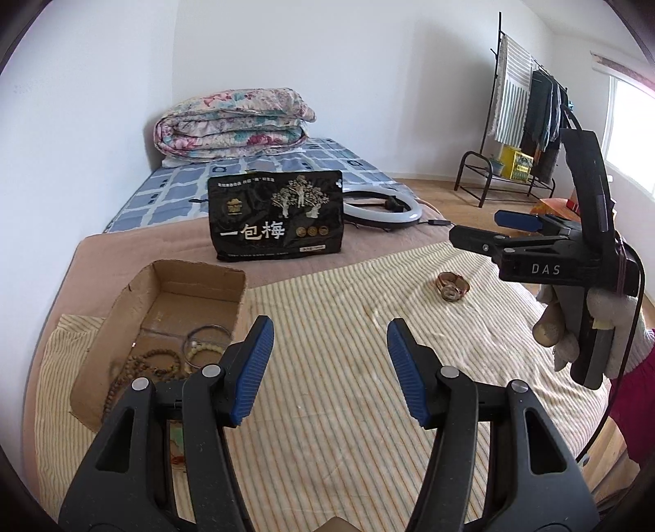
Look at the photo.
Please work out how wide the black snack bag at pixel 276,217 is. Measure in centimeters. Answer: approximately 15.4 cm
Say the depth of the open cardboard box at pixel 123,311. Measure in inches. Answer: approximately 9.8 in
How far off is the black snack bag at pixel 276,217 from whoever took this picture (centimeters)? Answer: approximately 42.8 cm
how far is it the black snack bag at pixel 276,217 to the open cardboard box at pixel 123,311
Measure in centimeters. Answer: approximately 29.5 cm
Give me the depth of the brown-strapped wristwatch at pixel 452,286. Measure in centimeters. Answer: approximately 38.7 cm
